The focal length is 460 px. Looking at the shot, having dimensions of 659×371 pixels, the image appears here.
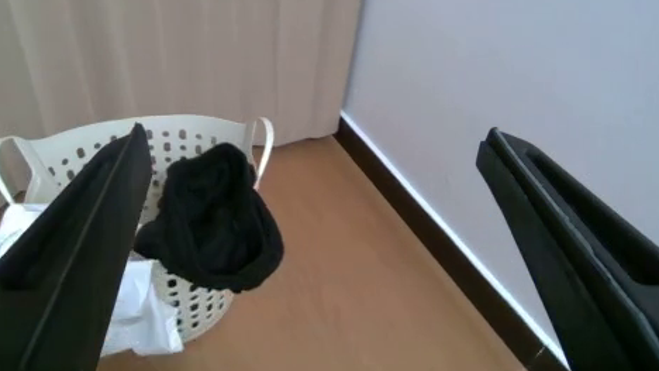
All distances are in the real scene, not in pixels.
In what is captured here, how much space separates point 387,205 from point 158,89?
26.10 inches

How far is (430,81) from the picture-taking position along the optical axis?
1.020 meters

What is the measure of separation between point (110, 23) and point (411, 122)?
0.707 metres

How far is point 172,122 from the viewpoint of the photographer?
905mm

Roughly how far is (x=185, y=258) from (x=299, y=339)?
41.0 centimetres

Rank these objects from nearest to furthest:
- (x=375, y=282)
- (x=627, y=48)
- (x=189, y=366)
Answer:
(x=627, y=48) < (x=189, y=366) < (x=375, y=282)

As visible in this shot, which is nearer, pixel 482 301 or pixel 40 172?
pixel 40 172

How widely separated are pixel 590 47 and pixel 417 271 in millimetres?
600

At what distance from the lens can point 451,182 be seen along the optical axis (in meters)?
1.053

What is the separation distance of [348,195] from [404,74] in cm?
36.0

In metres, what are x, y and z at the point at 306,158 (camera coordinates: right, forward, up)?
(-0.070, 1.362, 0.079)

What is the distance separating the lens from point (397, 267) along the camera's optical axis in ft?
3.641

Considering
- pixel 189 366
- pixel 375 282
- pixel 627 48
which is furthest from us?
pixel 375 282

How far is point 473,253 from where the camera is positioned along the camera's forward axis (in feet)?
3.426

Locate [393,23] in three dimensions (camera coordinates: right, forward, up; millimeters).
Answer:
(149, 1079, 380)

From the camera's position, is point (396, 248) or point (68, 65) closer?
point (68, 65)

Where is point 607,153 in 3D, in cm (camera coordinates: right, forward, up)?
(41.5, 72.5, 4.9)

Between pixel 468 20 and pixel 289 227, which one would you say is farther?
pixel 289 227

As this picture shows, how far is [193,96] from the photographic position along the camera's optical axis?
44.18 inches

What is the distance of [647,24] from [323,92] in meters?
0.803

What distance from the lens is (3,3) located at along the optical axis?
0.760m

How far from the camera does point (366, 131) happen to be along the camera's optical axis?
1308 millimetres

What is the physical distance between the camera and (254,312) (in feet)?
3.174
